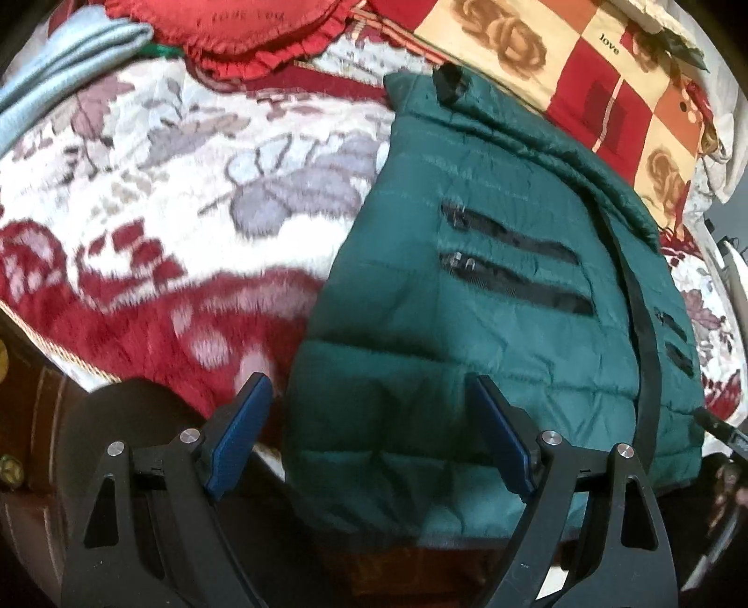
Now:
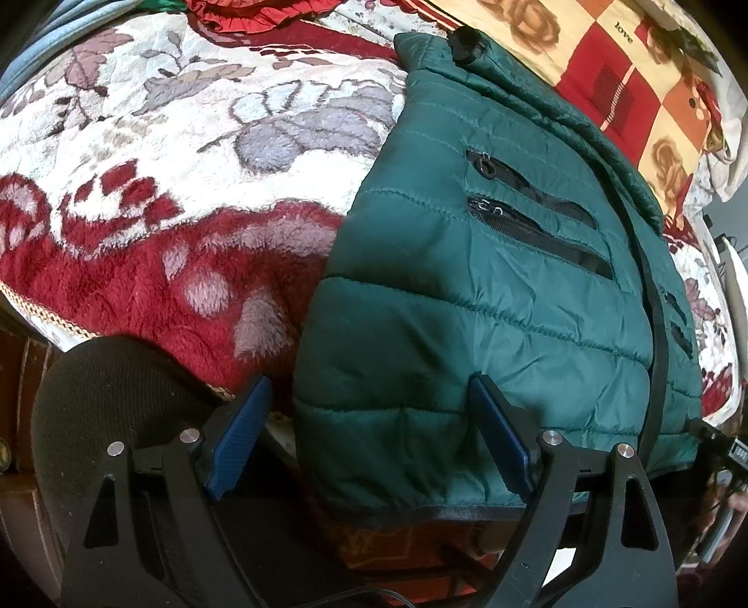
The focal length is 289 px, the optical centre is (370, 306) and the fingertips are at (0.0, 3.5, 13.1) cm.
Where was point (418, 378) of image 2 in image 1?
[387, 424]
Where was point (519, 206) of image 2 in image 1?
[493, 255]
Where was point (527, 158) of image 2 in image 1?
[507, 200]
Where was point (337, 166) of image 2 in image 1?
[320, 230]
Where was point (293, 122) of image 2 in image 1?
[282, 184]
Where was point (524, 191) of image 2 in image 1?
[501, 237]
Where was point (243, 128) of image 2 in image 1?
[237, 190]
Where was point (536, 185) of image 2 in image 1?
[515, 228]
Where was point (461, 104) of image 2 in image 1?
[442, 150]
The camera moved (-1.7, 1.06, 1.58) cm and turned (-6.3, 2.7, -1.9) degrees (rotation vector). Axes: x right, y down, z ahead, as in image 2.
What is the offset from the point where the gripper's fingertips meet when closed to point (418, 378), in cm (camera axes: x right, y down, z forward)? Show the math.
Match in image 1: (387, 424)
Lens distortion: small
Without the rotation = (387, 424) rotated by (6.3, -2.7, 1.9) degrees = (370, 389)
Parallax in x = 370 - 418 = -48 px
Pixels from centre = 370 - 370 = 0 px
Depth = (focal length * move right - pixels from centre * move ahead) / parallax = (289 * (-1.7) - 0 * 1.58) / (-48) = (-491.3 - 0) / (-48) = -491.3 / (-48) = 10.2 cm
Right of the camera = (x - centre x) * depth / focal length = (418 - 370) * 10.2 / 289 = 1.7 cm
Down from the camera = (y - centre y) * depth / focal length = (378 - 306) * 10.2 / 289 = 2.5 cm
Offset = (right, down, depth) - fingertips = (1.7, 2.5, 10.2) - (0.0, 3.5, 13.1) = (1.7, -1.0, -2.9) cm
If I closed now, would that point be between the fingertips? maybe
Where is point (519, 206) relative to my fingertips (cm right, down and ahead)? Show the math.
Match in image 1: (493, 255)
Lens distortion: too large to triangulate
Depth ≈ 13.6 cm
Right of the camera ≈ 8.1 cm
Down from the camera ≈ -5.4 cm
Offset = (right, down, depth) - fingertips = (8.1, -5.4, 13.6) - (0.0, 3.5, 13.1) = (8.1, -8.9, 0.5) cm
If I closed now, would that point be between the fingertips? no
